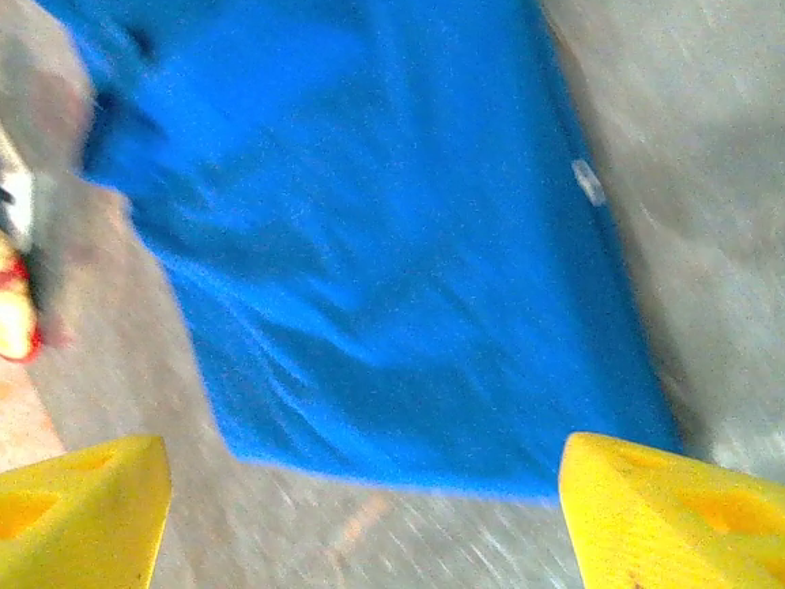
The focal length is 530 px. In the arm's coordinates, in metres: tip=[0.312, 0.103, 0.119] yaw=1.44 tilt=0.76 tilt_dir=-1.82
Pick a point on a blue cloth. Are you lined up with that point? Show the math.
Blue cloth: at (336, 133)
Where the gripper would land if lowered straight down: (569, 300)
Offset right in the image ≈ -0.096 m
Offset up in the image ≈ 0.037 m
Image right, in the arm's axes = (cos(yaw), sin(yaw)) = (cos(1.44), sin(1.44)) = (0.130, 0.991)
Image up, in the arm's axes = (-sin(yaw), cos(yaw)) = (-0.991, 0.130)
Move = offset right × image right + offset up × image up = -0.096 × (0.130, 0.991) + 0.037 × (-0.991, 0.130) = (-0.049, -0.090) m
New position = tip + move = (0.312, 0.103) + (-0.049, -0.090) = (0.263, 0.013) m
Distance to move = √((-0.049)² + (-0.090)²) = 0.102 m
Lined up (within 0.02 m)? 0.102 ≥ 0.02, so no
